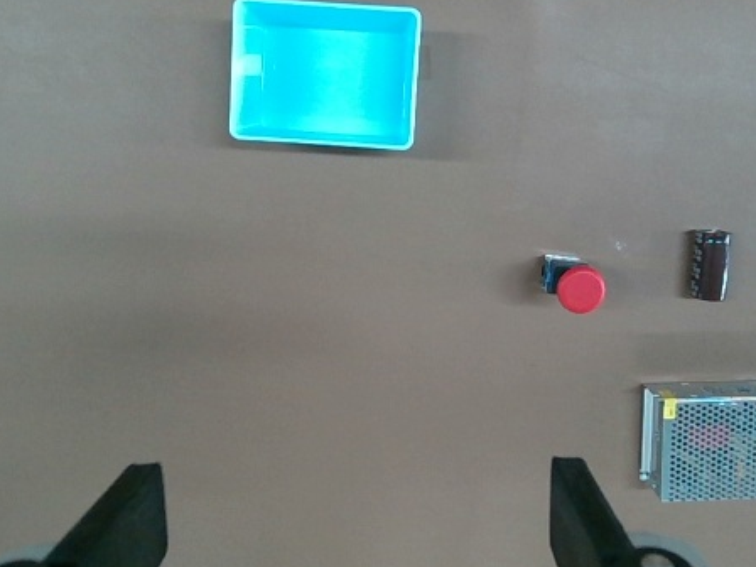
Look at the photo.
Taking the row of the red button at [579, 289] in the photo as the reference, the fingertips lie below it.
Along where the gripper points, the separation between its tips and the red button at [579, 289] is 14.1 inches.
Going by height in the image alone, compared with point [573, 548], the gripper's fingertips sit higher.
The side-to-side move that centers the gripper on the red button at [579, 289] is 5.9 inches right.
